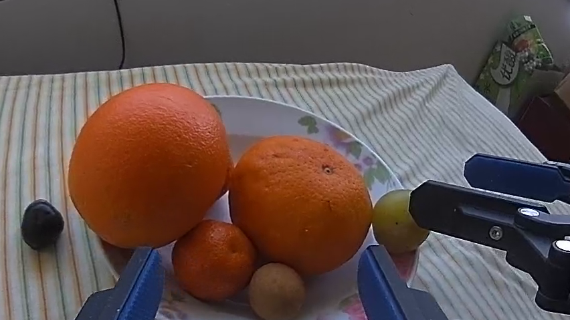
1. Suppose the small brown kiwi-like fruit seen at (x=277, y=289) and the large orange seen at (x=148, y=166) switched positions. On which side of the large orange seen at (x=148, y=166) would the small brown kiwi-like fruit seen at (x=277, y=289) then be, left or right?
Left
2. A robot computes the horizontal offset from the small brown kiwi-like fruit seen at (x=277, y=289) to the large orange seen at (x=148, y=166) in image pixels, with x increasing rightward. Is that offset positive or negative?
Negative
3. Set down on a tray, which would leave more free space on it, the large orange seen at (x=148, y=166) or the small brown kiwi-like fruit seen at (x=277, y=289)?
The small brown kiwi-like fruit
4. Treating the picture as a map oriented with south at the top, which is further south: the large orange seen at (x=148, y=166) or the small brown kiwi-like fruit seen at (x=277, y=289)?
The large orange
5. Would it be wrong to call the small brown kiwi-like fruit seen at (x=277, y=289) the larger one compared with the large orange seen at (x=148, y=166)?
Yes
